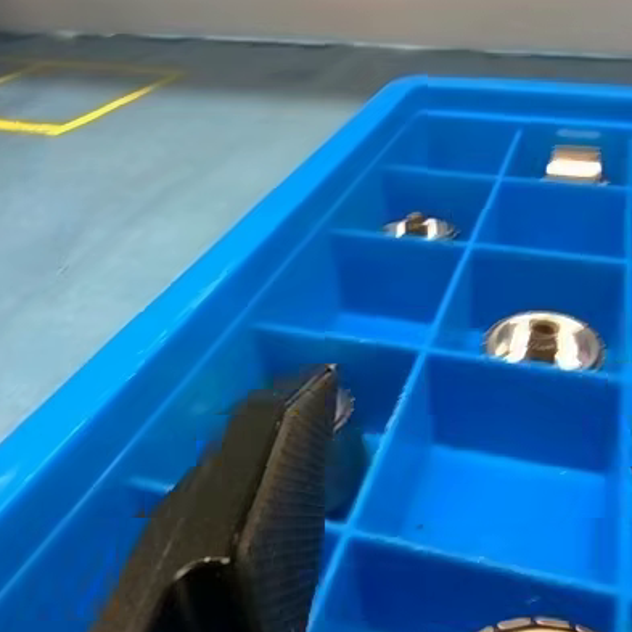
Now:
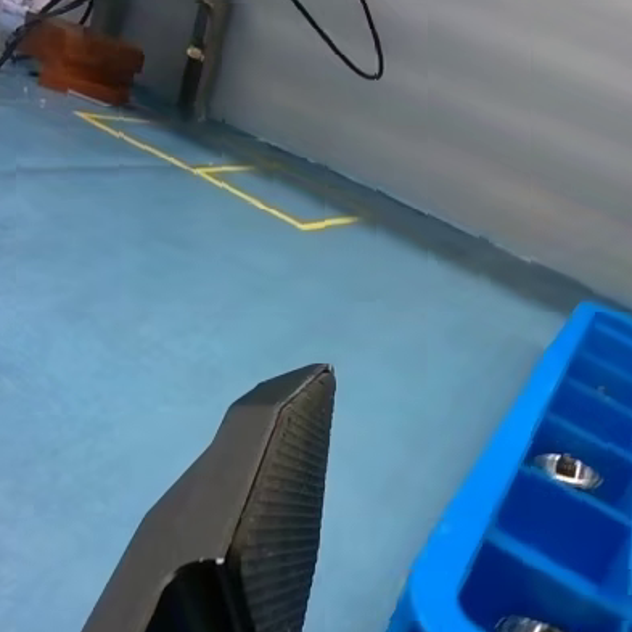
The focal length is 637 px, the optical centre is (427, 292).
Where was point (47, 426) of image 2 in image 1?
out of view
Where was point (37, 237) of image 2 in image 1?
out of view
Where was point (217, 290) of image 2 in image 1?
out of view
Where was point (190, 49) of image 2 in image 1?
out of view
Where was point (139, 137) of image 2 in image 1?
out of view
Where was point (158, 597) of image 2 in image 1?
on the gripper
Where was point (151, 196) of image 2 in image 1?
out of view
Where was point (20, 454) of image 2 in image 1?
out of view
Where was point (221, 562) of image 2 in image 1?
on the gripper
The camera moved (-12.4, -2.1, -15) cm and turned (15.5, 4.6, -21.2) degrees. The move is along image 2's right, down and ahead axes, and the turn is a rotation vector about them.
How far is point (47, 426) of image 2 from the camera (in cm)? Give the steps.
Same point in image 1: out of view, so can't triangulate
Estimated depth ≈ 23.1 cm
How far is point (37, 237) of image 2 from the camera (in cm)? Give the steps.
Same point in image 1: out of view, so can't triangulate
Estimated depth ≈ 36.3 cm
